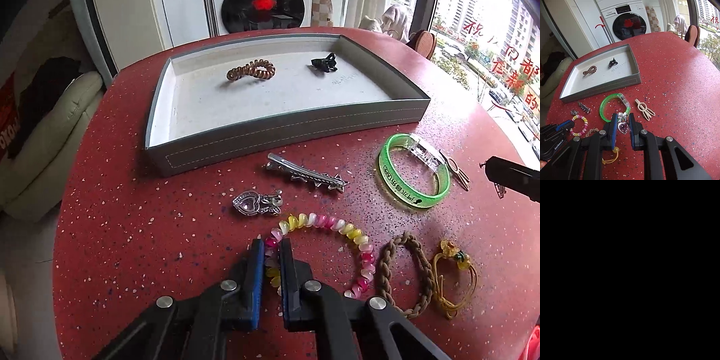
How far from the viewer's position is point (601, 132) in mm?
69

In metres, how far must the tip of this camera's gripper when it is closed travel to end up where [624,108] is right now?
0.066

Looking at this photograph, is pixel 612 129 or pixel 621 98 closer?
pixel 612 129

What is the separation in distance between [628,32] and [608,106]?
4.085 feet

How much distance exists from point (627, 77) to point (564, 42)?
116.3 centimetres

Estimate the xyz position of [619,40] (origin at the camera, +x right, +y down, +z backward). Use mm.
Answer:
(-147, -767, -1151)

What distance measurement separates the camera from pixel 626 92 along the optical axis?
0.220 meters

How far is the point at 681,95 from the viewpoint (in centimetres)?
17.6

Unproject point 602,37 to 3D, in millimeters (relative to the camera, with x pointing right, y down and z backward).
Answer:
(-403, -828, -1097)

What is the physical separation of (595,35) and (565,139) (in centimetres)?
137.8

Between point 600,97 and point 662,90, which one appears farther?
point 600,97

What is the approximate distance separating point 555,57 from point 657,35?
140.2cm

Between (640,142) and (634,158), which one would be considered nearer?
(640,142)

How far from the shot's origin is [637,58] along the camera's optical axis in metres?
0.300

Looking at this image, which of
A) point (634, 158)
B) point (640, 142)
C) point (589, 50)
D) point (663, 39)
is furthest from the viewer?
point (589, 50)

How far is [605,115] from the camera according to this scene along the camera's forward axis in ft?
0.635

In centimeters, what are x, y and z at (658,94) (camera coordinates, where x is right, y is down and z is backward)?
(6.6, 1.1, -19.4)

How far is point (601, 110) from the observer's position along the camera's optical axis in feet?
0.625

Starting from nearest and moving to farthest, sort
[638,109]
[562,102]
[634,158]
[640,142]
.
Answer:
[640,142] → [634,158] → [638,109] → [562,102]

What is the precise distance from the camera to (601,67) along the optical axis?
0.321 meters

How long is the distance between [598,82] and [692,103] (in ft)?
0.913

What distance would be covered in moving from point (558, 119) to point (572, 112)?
0.095m

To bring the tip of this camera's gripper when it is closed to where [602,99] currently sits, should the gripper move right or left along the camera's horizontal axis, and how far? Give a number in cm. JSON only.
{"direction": "left", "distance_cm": 6.6}

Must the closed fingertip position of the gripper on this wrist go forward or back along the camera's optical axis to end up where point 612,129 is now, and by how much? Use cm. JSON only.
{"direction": "back", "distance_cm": 5.1}

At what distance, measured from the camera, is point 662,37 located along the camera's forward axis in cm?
38.4

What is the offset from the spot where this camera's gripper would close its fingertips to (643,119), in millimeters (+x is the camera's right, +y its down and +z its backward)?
(40, 17, -41)

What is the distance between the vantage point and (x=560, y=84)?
379 mm
